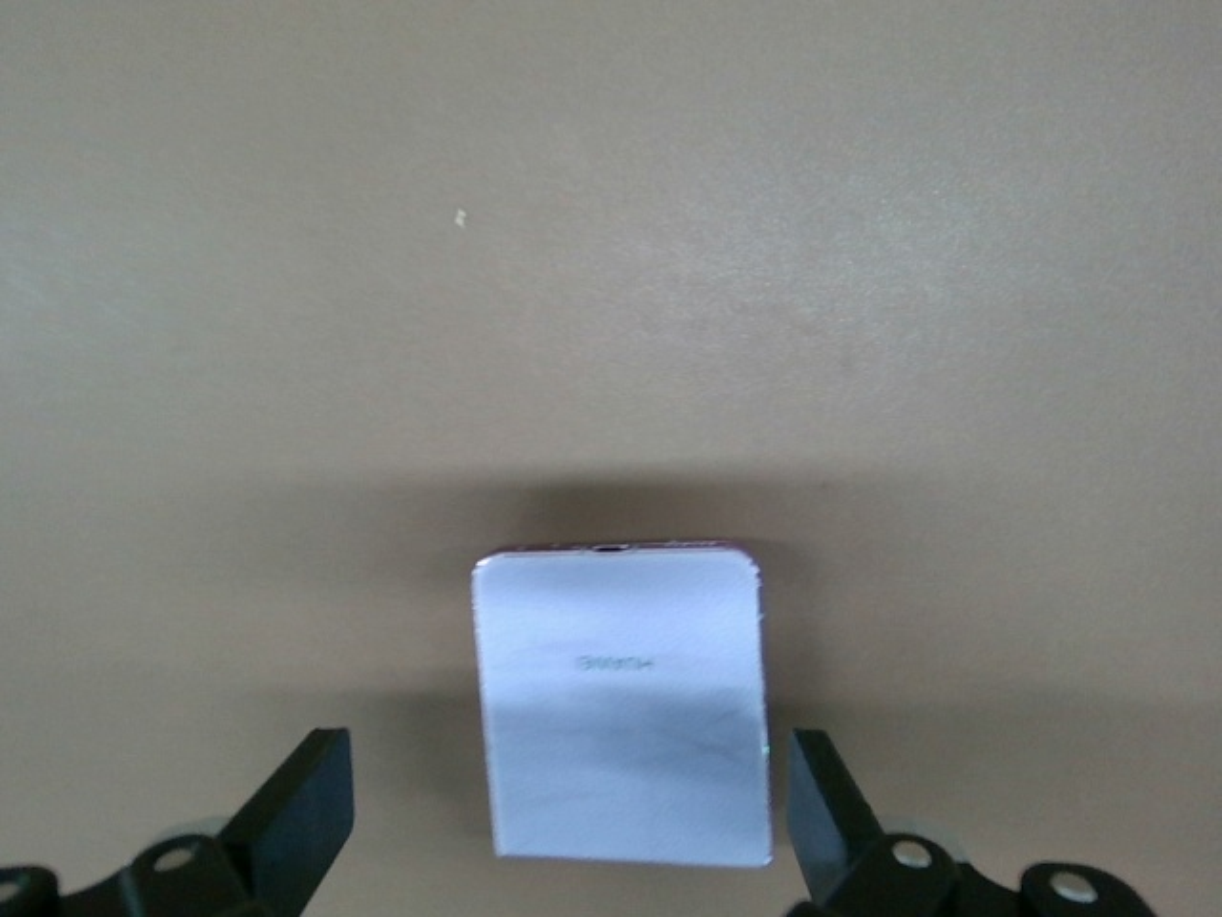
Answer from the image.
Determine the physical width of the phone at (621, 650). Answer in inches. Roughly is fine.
3 in
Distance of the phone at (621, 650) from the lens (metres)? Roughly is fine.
0.19 m
